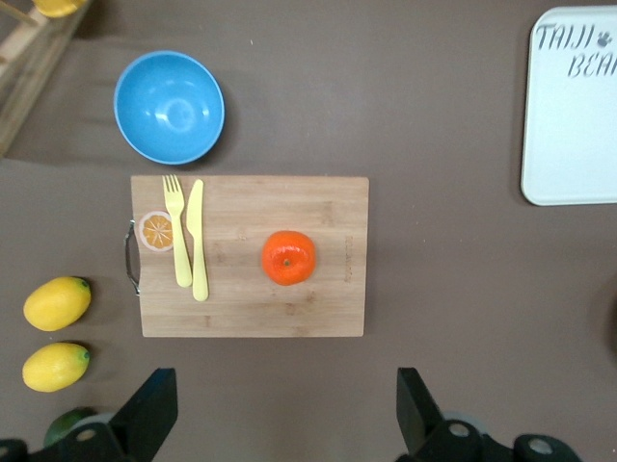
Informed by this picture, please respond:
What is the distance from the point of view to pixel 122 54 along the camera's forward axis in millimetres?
498

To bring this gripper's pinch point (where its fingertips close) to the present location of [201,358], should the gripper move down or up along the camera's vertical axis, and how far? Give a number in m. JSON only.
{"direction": "down", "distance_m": 0.129}

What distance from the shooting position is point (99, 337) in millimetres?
565

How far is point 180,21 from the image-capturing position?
0.493 metres

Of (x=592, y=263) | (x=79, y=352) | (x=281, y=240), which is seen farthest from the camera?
(x=592, y=263)

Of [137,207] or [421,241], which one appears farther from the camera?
[421,241]

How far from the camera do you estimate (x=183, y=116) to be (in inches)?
19.67

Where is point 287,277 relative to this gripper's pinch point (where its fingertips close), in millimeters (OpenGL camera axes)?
(-21, 7, -322)

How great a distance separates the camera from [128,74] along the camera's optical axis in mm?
453

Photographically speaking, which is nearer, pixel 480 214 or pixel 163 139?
pixel 163 139

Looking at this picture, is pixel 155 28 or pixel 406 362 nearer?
pixel 155 28

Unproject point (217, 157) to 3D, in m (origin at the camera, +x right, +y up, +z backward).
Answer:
(-0.133, 0.110, -0.525)

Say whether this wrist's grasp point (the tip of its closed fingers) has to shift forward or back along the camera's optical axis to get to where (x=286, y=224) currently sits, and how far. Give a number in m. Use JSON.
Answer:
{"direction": "forward", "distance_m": 0.367}

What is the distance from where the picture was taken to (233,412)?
592 mm

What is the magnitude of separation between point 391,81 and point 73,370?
60.3cm

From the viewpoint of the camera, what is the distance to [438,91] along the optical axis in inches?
20.44

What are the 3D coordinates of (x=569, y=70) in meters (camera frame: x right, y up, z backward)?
(0.361, 0.231, -0.519)

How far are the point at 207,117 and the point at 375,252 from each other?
30.2 centimetres

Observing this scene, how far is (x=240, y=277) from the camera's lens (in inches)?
21.40

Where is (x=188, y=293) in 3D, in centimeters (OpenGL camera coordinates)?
(-18.0, -8.5, -54.5)

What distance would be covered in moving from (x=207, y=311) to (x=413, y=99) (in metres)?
0.424

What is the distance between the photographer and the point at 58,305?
50.0 cm

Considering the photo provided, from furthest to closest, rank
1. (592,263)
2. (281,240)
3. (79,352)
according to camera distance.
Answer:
(592,263) → (79,352) → (281,240)

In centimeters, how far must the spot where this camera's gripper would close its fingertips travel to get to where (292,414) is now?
48.7

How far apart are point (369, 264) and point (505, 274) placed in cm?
21.1

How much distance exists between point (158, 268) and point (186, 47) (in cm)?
30.7

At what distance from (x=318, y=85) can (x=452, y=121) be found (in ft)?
0.643
